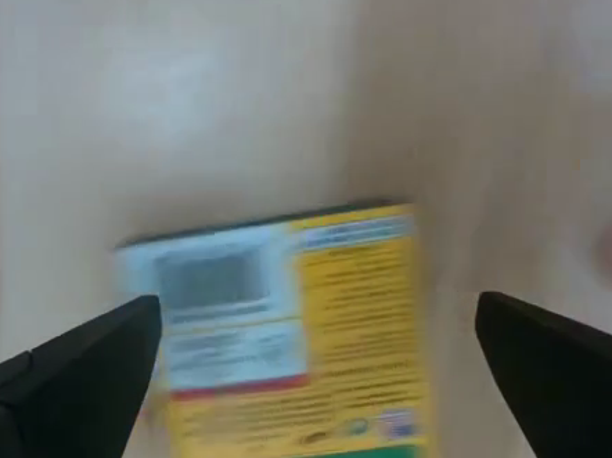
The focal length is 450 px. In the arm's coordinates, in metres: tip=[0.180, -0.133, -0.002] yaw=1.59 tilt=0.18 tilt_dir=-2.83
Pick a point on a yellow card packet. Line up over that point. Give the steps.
Yellow card packet: pixel (295, 334)
Where the gripper would land: (325, 310)
Error right in the image ≈ -0.007 m
Error up in the image ≈ -0.006 m
Image right, in the arm's axes = (cos(yaw), sin(yaw)) = (cos(1.59), sin(1.59)) = (-0.019, 1.000)
Image up, in the arm's axes = (-sin(yaw), cos(yaw)) = (-1.000, -0.019)
Move = error right × image right + error up × image up = -0.007 × (-0.019, 1.000) + (-0.006) × (-1.000, -0.019) = (0.006, -0.007) m
New position = tip + move = (0.180, -0.133) + (0.006, -0.007) = (0.186, -0.140) m
Length of the move = √(0.006² + (-0.007)²) = 0.009 m
Already lined up (within 0.02 m)? 0.009 < 0.02, so yes
